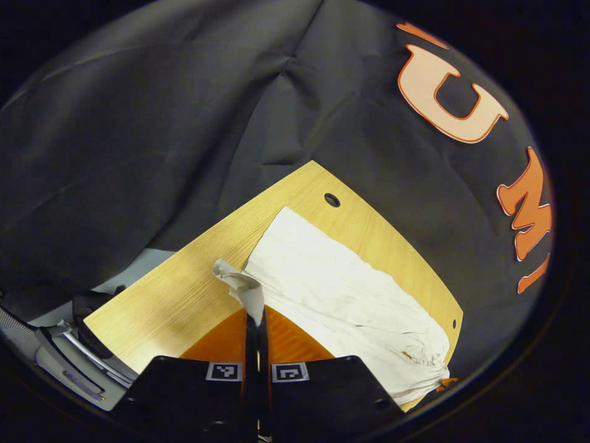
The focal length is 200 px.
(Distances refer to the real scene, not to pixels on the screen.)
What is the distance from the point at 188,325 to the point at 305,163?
0.568 meters

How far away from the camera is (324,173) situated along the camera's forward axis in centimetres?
56.7

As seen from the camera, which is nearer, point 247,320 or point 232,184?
point 247,320

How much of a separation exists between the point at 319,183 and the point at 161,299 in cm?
46.7

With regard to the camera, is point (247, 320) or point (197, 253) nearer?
point (247, 320)

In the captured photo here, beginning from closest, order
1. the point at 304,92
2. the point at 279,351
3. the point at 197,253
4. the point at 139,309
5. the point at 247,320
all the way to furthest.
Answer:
1. the point at 279,351
2. the point at 247,320
3. the point at 139,309
4. the point at 197,253
5. the point at 304,92

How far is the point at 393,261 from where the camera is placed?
1.551 feet

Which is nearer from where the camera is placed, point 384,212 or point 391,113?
point 391,113

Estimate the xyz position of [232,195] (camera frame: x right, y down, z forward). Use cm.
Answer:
(-20.2, -9.8, 60.8)

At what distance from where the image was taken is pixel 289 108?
44.2cm

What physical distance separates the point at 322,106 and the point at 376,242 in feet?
1.441

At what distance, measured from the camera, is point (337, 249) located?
37.6cm

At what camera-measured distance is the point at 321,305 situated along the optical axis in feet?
0.942

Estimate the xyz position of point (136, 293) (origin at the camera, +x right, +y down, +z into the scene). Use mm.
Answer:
(-206, 112, 180)

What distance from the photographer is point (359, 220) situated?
0.500 meters

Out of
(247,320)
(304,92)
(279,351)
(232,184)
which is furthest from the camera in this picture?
(232,184)

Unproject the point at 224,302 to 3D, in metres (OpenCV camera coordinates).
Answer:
(-0.094, 0.129, 0.237)

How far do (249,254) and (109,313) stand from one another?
244 mm

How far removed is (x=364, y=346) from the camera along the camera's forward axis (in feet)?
0.902

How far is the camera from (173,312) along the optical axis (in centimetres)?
19.3

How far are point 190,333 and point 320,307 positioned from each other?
20.1 cm

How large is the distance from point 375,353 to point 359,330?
0.270 ft

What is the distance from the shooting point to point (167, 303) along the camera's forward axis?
0.196m
